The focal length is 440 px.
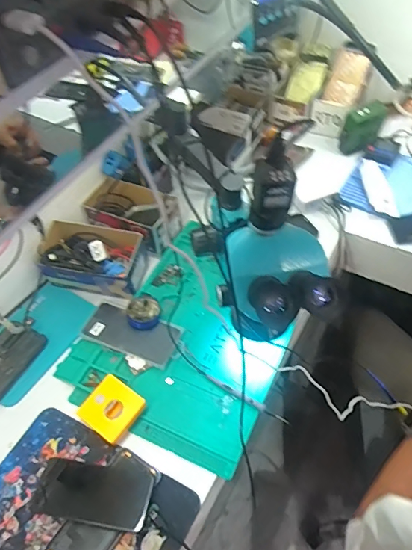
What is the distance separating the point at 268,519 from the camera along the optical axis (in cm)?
126.8

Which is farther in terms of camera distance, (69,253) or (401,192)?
(401,192)

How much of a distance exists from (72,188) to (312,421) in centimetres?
97.5

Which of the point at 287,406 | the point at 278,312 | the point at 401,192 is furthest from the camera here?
the point at 287,406

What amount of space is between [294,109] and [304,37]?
0.21 meters

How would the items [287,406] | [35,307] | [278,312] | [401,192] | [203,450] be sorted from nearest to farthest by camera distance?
[278,312], [203,450], [35,307], [401,192], [287,406]

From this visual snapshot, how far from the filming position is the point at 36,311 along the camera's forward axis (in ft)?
2.71

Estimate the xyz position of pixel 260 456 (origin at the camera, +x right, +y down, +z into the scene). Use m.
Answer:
(0.173, 0.570, 1.383)

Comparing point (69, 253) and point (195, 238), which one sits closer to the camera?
point (195, 238)

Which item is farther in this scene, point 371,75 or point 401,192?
point 371,75

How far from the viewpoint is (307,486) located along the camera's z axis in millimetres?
1263

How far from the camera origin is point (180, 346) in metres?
0.76

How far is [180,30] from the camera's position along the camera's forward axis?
1239 mm

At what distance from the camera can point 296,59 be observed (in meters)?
1.11

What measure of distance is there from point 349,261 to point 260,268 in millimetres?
465

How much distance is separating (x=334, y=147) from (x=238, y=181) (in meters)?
0.50

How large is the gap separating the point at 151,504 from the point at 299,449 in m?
0.82

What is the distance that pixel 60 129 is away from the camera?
1123 mm

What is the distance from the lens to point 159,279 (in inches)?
33.70

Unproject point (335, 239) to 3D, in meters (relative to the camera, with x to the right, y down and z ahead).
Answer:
(0.268, -0.073, 0.909)

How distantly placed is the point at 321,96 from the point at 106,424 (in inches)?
35.28

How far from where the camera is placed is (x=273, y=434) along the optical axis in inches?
54.45

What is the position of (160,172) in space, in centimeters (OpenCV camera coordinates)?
(-9.8, -22.4, 95.7)
